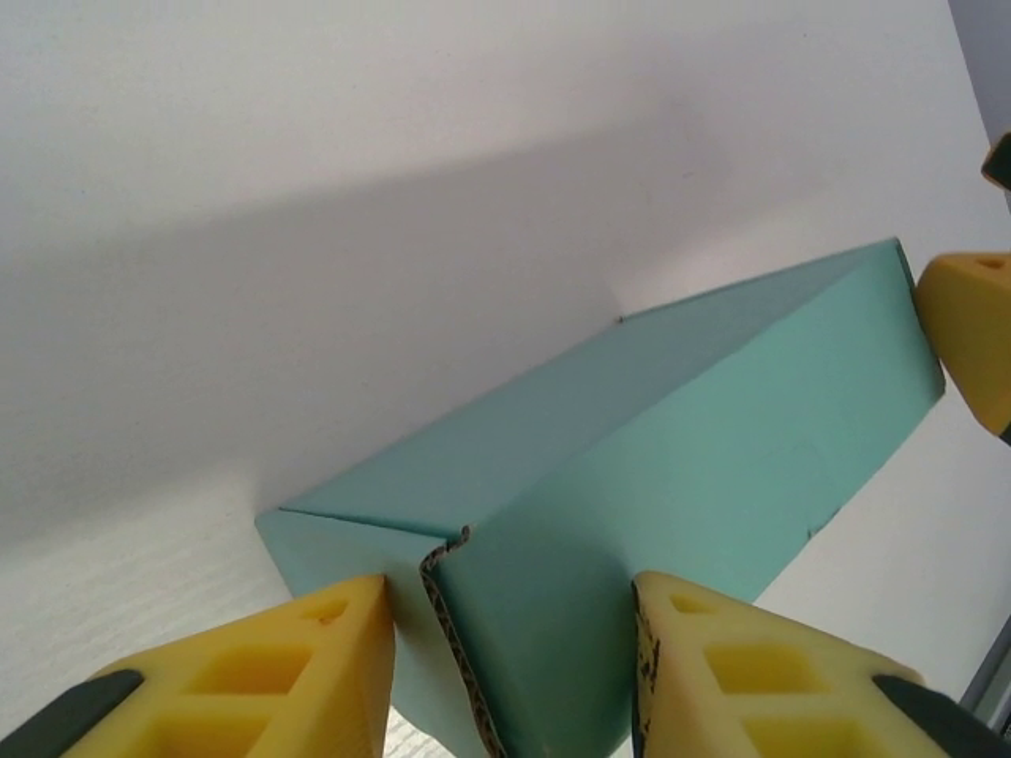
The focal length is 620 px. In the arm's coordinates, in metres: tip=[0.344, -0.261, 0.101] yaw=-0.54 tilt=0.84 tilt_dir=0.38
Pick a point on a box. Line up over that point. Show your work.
Box: pixel (695, 444)
Going straight down, the gripper lands at: (513, 608)
Gap right in the picture ~ 0.033 m
Gap up in the picture ~ 0.025 m
Picture right, in the arm's axes = (cos(yaw), sin(yaw)) = (cos(-0.54), sin(-0.54)) = (0.858, -0.514)
Picture up, in the arm's axes = (-sin(yaw), cos(yaw)) = (0.514, 0.858)
Move = gap right * picture right + gap up * picture up = 0.033 * (0.858, -0.514) + 0.025 * (0.514, 0.858) = (0.041, 0.004) m
Target = tip + move = (0.344, -0.261) + (0.041, 0.004) = (0.385, -0.257) m
Distance to move = sqrt(0.041**2 + 0.004**2) = 0.041 m
Lined up already (within 0.02 m)? 0.041 >= 0.02, so no
